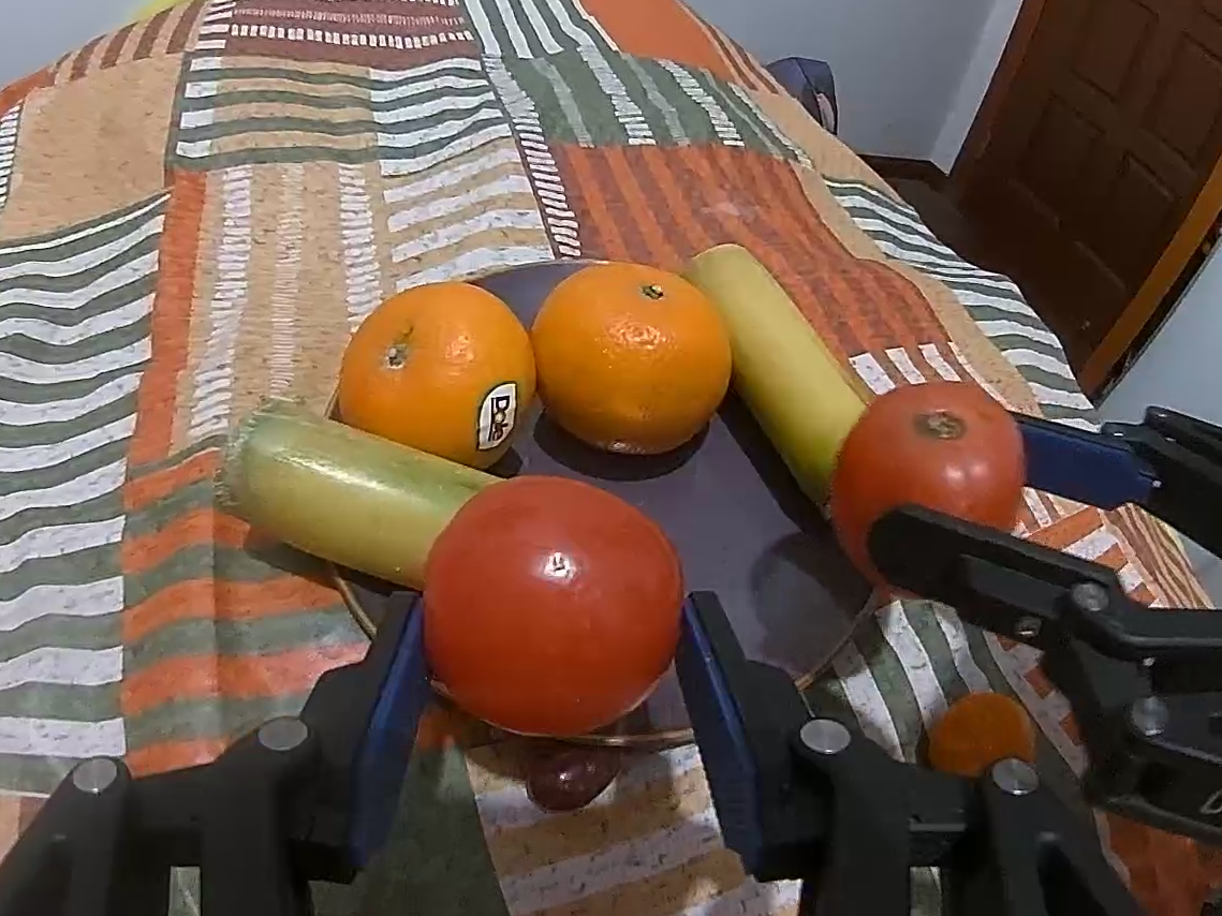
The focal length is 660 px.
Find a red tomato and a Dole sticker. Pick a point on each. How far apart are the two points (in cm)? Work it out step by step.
Red tomato: pixel (554, 606), depth ~ 9.9 cm
Dole sticker: pixel (497, 417), depth ~ 18.8 cm
Offset across the image ~ 3.6 cm
Depth offset = 18.8 - 9.9 = 8.9 cm
Total distance = sqrt(offset across the image**2 + depth offset**2) = sqrt(3.6**2 + 8.9**2) = 9.6 cm
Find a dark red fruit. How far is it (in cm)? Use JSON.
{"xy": [569, 778], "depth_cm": 15.4}
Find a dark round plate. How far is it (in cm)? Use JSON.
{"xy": [727, 491], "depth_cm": 22.5}
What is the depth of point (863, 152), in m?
1.74
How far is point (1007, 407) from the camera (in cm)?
26.7
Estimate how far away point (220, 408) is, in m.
0.22
